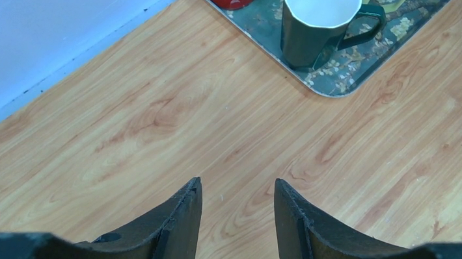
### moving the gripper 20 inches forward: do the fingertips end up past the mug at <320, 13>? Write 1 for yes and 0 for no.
1

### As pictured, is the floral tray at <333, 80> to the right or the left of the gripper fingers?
right

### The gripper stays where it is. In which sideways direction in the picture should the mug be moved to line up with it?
left

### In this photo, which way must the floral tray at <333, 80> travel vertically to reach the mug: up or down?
up

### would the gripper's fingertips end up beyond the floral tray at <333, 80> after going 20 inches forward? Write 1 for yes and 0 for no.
1

